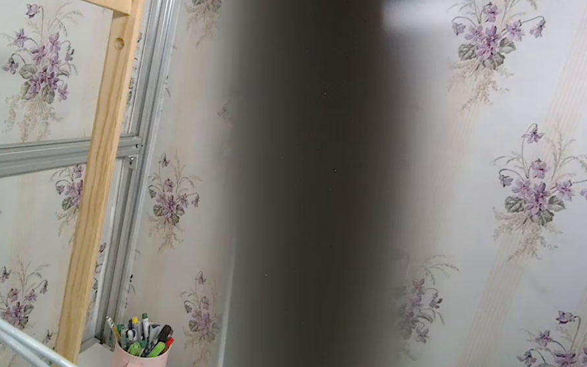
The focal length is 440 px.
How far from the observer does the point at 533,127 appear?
0.66m

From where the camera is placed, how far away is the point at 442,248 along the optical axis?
0.71 m

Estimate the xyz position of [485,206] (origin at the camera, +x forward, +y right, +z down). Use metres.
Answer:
(0.687, 0.272, 0.030)

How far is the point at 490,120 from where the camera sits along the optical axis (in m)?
0.67

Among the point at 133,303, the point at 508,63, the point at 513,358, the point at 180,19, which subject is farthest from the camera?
the point at 133,303

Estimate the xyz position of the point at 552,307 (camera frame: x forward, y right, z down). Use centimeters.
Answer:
(67.9, 35.5, 16.2)

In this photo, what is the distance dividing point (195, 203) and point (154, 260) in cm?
15.2

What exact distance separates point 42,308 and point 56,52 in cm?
42.0

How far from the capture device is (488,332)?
2.320 ft

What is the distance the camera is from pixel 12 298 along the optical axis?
665mm

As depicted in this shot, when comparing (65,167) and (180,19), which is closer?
(65,167)

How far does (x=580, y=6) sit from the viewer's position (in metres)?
0.62

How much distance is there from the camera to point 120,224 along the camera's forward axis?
2.770ft

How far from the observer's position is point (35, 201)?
654 mm

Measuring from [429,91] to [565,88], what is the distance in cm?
16.8

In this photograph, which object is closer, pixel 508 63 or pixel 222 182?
pixel 508 63

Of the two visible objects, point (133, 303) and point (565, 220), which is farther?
point (133, 303)

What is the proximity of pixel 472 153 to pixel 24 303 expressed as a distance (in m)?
0.74

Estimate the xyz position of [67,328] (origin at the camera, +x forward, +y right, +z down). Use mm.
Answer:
(432, -237, 141)

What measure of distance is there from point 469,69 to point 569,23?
12.4 cm

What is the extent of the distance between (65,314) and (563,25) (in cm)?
70.0

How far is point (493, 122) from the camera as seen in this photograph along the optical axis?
670 millimetres

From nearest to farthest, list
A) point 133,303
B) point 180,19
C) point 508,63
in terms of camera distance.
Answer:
point 508,63 → point 180,19 → point 133,303
